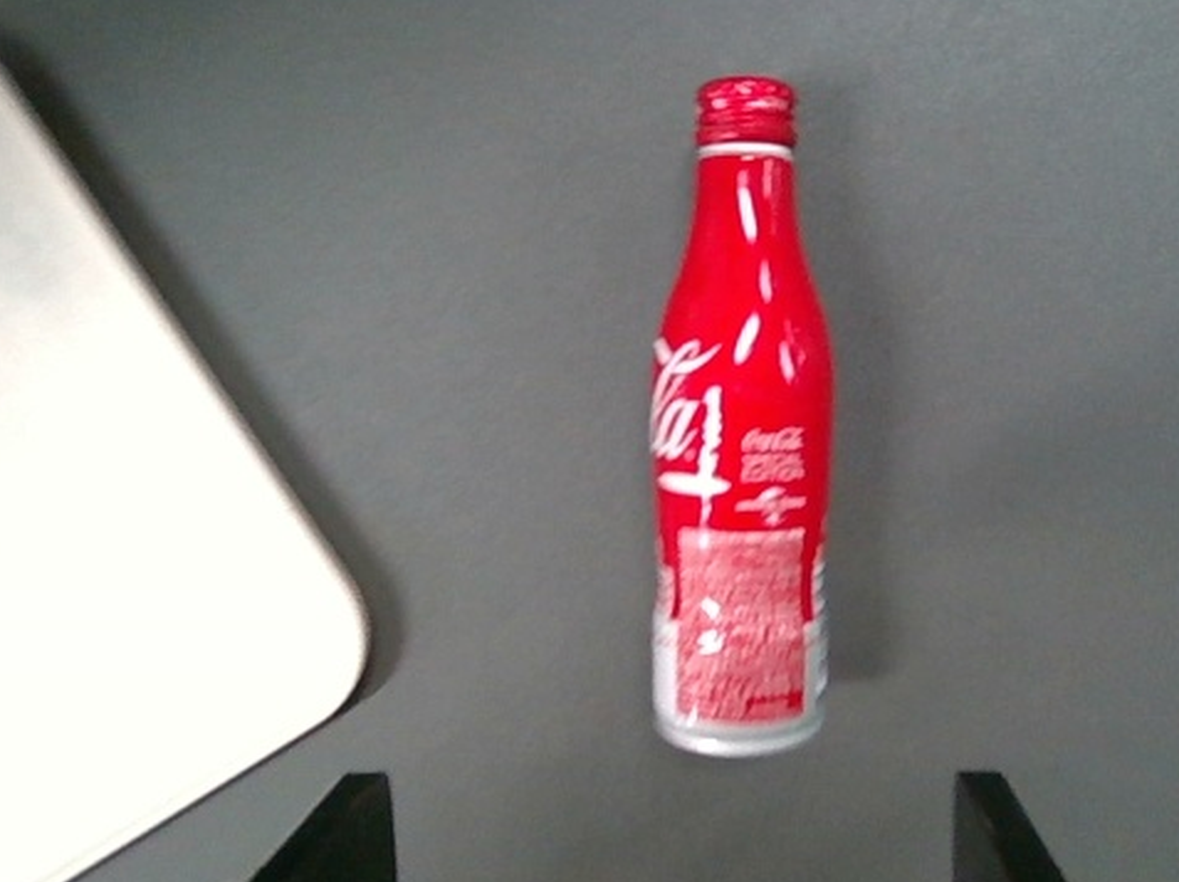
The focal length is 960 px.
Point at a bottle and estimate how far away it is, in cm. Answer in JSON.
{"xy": [742, 369], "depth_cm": 25.1}
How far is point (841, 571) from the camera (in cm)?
31.0
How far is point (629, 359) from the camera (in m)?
0.307
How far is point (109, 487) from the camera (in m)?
0.329
